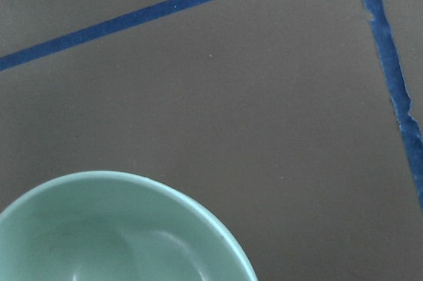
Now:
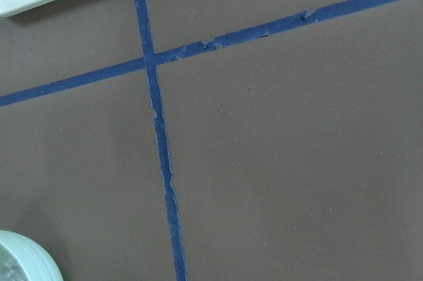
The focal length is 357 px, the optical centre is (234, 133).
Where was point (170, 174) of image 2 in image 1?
[408, 100]
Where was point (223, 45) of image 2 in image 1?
out of view
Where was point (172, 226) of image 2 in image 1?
[418, 178]
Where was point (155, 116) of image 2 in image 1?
[373, 18]
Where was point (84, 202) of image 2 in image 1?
[258, 158]
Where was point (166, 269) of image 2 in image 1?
[415, 245]
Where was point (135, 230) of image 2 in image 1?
[353, 190]
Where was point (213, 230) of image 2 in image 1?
out of view
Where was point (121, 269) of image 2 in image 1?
[333, 254]
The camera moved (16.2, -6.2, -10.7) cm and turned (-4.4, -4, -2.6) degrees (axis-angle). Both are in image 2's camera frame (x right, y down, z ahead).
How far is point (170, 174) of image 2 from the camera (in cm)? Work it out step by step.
In image 1: (408, 100)
Lens distortion: small
Without the rotation = (408, 100) rotated by (4.4, 4, 2.6) degrees = (444, 79)
Parallax in x = 444 - 170 = 274 px
Pixels from centre = 444 - 234 = 210 px
Depth = (focal length * move right - pixels from centre * move ahead) / parallax = (357 * 16.2 - 210 * (-10.7)) / 274 = (5783.4 - (-2247)) / 274 = 8030.4 / 274 = 29.3 cm
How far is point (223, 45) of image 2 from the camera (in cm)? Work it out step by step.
In image 1: out of view, so can't triangulate
Depth: about 28.3 cm
